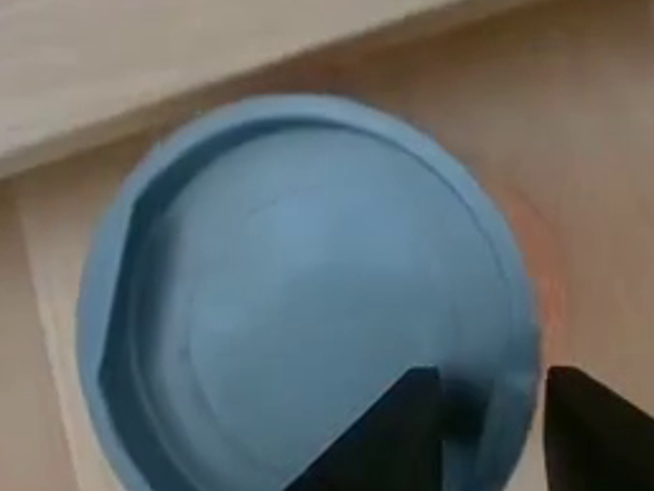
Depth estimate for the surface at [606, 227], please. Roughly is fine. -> About 0.15 m.
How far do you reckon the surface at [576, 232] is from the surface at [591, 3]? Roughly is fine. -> About 0.04 m.
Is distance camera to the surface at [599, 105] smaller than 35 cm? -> Yep.
